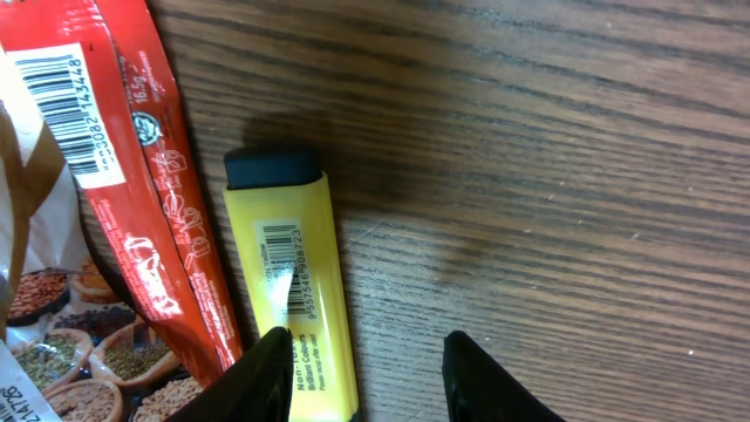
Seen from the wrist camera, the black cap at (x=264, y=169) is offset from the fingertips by 2.5 centimetres left.
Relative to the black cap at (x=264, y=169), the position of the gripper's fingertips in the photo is lower.
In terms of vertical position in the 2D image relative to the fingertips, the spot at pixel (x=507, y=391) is further down.
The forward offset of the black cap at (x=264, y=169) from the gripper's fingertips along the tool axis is 1.4 centimetres.
